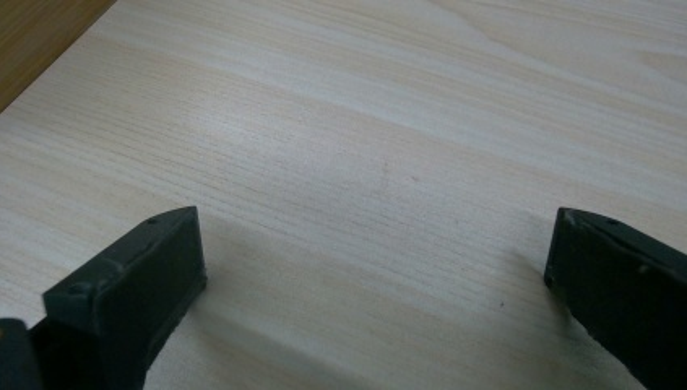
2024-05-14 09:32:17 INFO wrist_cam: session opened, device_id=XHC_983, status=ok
What's the distance between the spot at (585, 364) and the spot at (462, 249)? (in centimeters)
Answer: ~3.9 cm
Need depth of the spot at (31, 33) from the camera. (in centimeters)
Answer: It's 12.8 cm away.
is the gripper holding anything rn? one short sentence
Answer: No, there's nothing between the fingers.
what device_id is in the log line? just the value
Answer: XHC_983
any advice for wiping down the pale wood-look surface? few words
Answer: Soft damp cloth, no abrasives
Is the spot at (307, 299) out past 8 cm from the camera? (Y/N)
Answer: Y.
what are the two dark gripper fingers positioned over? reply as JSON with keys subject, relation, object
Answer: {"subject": "gripper fingers", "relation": "over", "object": "pale wood-grain surface"}
In the actual world, the spot at (221, 23) is how far from the spot at (31, 33)? (in centimeters)
Answer: approx 6.7 cm
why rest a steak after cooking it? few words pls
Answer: So the juices redistribute
